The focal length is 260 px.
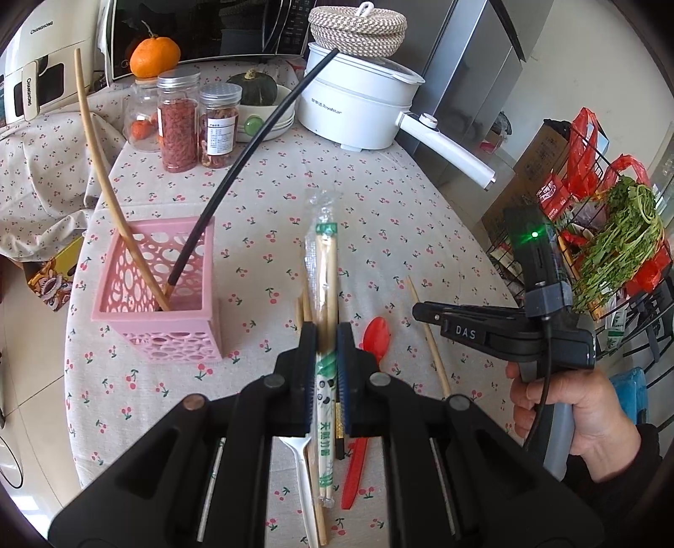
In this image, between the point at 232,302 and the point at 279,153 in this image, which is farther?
the point at 279,153

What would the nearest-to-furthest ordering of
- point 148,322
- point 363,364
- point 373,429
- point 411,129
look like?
point 373,429
point 363,364
point 148,322
point 411,129

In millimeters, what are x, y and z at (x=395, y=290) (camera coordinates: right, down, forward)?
(81, 30, 294)

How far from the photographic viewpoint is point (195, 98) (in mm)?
251

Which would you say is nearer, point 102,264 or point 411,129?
point 102,264

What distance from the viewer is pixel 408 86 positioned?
13.89 inches

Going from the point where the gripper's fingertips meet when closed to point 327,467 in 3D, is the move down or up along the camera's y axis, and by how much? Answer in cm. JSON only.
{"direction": "down", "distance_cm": 7.4}

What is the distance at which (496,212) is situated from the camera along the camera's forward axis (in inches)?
38.95

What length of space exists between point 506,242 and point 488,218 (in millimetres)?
665

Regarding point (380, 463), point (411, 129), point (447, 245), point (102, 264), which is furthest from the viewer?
point (411, 129)

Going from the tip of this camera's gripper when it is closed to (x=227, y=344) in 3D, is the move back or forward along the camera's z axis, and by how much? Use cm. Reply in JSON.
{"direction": "forward", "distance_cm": 8.0}

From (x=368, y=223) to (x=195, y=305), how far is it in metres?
0.24

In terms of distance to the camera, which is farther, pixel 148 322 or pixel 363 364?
pixel 148 322

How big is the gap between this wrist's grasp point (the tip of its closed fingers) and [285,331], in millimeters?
112

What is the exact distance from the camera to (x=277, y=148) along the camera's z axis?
16.02 inches

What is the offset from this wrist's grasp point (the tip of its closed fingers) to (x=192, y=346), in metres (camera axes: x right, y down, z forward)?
(-0.095, 0.023, 0.031)

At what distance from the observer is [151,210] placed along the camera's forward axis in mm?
268

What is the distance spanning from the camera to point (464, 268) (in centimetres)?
35.0

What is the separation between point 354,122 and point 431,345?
1.230ft

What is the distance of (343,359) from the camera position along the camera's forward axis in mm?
89

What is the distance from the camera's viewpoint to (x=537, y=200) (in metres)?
0.37

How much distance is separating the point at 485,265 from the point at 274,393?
40.4 centimetres

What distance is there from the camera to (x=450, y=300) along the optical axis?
0.31 m

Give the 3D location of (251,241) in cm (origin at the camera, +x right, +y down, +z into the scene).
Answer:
(-8.4, -2.7, 28.4)

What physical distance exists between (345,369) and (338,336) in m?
0.03

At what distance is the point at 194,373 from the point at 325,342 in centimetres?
14.4

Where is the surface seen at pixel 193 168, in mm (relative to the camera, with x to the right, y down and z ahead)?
(-195, -142, 329)
